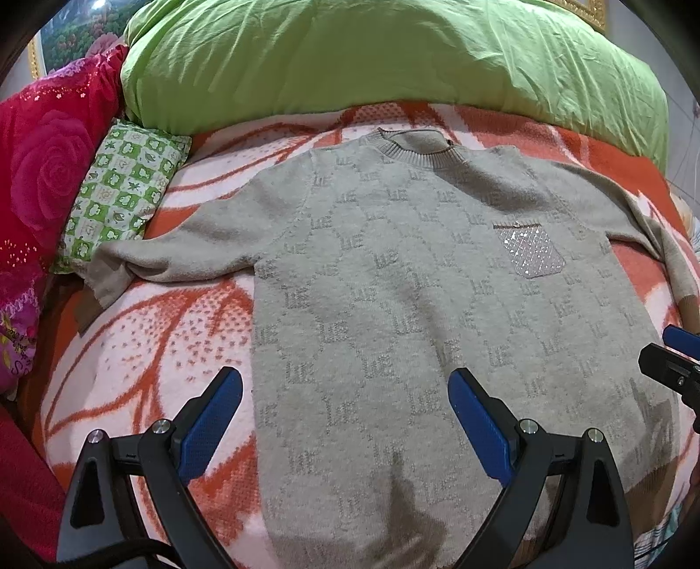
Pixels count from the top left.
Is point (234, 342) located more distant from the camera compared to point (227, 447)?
Yes.
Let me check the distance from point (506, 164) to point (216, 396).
Around 456 mm.
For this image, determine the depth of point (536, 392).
Around 173 mm.
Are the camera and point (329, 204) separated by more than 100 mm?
Yes.
